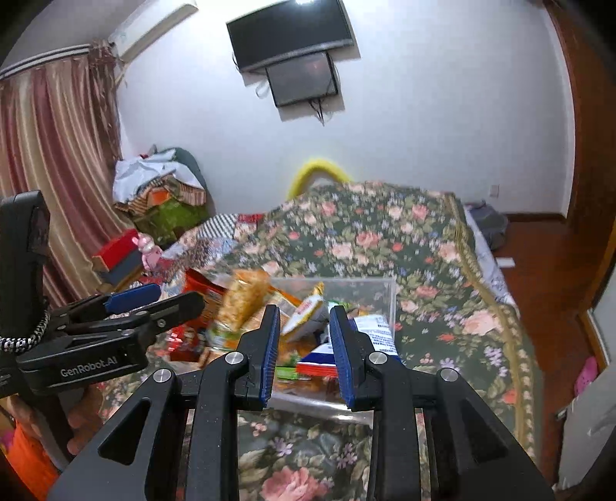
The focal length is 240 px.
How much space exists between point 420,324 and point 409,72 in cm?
143.4

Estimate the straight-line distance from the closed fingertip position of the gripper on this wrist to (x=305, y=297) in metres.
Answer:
0.18

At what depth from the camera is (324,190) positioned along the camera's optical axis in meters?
0.75

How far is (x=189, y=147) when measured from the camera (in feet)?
5.18

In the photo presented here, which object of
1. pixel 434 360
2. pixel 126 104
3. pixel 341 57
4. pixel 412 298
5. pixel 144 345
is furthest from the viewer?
pixel 126 104

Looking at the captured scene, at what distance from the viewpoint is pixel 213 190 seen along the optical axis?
5.777ft

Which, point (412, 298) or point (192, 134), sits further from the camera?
point (192, 134)

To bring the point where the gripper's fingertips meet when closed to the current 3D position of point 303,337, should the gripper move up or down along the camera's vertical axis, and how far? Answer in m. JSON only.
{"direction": "down", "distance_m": 0.046}

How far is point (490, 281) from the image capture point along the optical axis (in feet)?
1.36

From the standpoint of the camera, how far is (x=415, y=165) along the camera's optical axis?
132.4 centimetres

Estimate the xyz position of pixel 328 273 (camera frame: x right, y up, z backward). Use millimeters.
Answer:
(61, -37, -514)

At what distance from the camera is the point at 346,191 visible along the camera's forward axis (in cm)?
72.5

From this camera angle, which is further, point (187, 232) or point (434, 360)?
point (187, 232)

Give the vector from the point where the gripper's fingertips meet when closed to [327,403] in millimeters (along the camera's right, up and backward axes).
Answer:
(21, -85, -39)

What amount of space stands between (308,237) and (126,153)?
7.094 ft

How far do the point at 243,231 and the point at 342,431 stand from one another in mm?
982

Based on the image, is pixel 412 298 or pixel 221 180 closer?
pixel 412 298

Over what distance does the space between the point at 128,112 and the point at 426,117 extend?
242.7cm

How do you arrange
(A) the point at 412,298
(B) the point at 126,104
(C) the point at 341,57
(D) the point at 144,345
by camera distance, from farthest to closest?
(B) the point at 126,104
(C) the point at 341,57
(A) the point at 412,298
(D) the point at 144,345

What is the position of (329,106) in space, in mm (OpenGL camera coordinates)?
(173, 909, -1242)

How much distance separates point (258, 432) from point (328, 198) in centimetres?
63.1

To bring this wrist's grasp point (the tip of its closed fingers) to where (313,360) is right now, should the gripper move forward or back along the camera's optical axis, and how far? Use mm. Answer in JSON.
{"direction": "forward", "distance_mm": 63}

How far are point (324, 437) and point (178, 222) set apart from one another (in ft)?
5.38

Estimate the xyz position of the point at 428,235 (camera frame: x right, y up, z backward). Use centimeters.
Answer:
(31.2, 4.9, -52.2)

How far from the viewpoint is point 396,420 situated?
0.162 ft

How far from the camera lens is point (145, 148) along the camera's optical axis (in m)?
1.65

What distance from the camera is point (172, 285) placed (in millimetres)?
837
